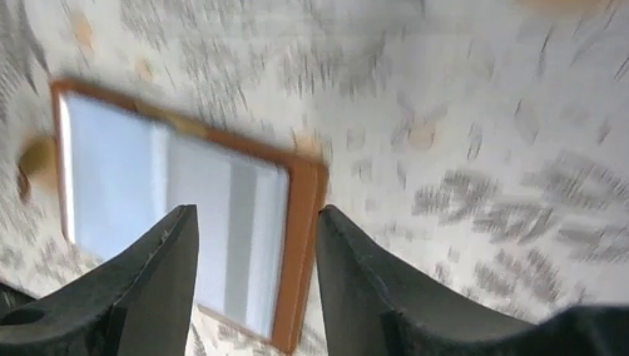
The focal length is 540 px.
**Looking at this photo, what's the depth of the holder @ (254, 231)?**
The holder @ (254, 231) sits about 23.9 centimeters away.

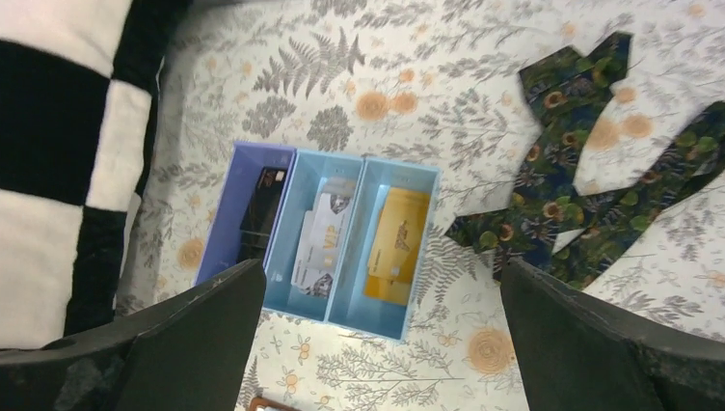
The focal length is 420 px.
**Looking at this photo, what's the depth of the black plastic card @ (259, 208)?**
The black plastic card @ (259, 208) sits about 48.7 centimeters away.

